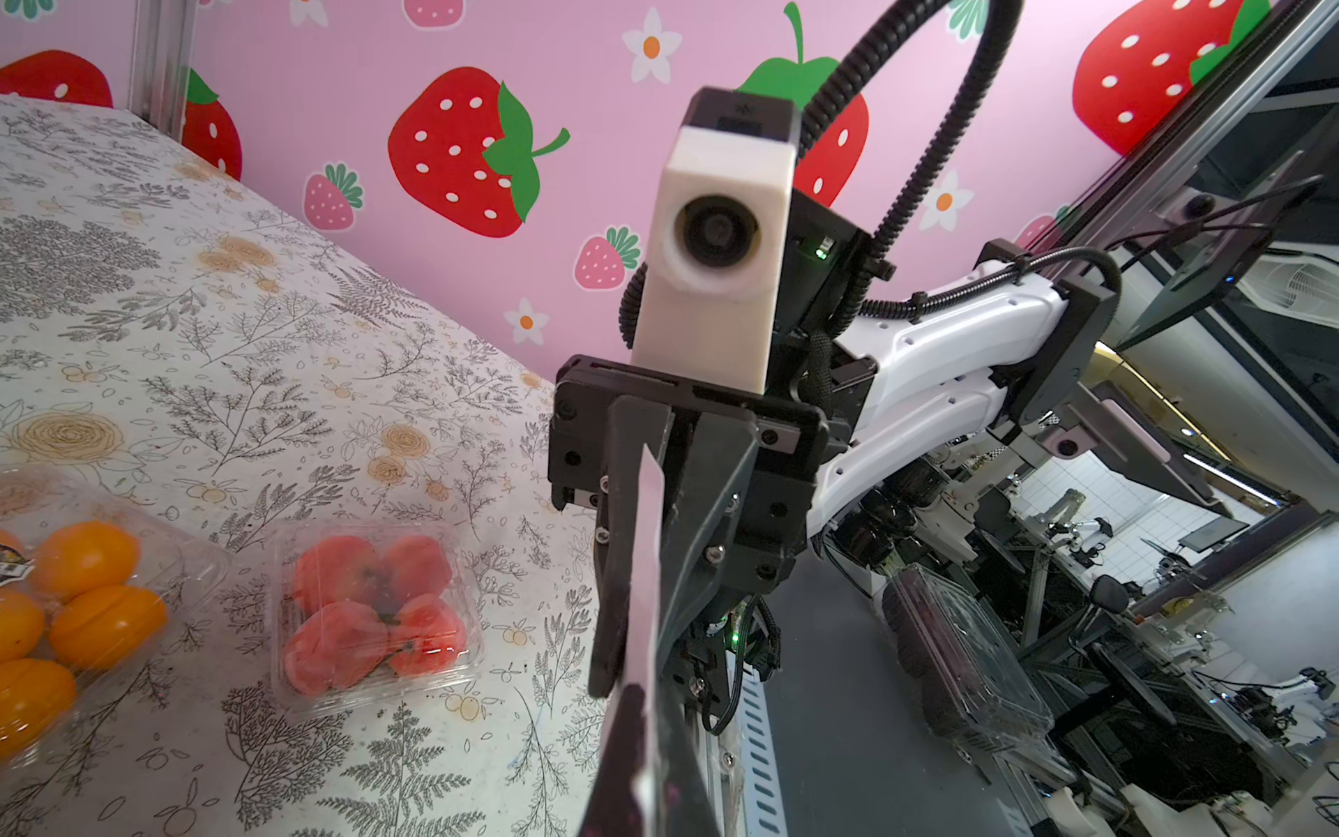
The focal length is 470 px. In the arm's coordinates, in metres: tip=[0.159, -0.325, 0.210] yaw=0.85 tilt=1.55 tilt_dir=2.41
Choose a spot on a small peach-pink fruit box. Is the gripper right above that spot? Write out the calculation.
Small peach-pink fruit box: pixel (373, 605)
Going straight down, the gripper lands: below the image
Error right in the image ≈ -0.077 m
Error up in the image ≈ 0.116 m
Image right, in the arm's axes = (cos(yaw), sin(yaw)) = (cos(0.85), sin(0.85)) = (0.660, 0.751)
Image up, in the arm's axes = (-sin(yaw), cos(yaw)) = (-0.751, 0.660)
Move = error right * image right + error up * image up = -0.077 * (0.660, 0.751) + 0.116 * (-0.751, 0.660) = (-0.138, 0.019) m
New position = tip + move = (0.159, -0.325) + (-0.138, 0.019) = (0.021, -0.306) m
Length of the move = sqrt((-0.138)^2 + 0.019^2) = 0.139 m
Lined up (within 0.02 m)? 0.139 >= 0.02, so no
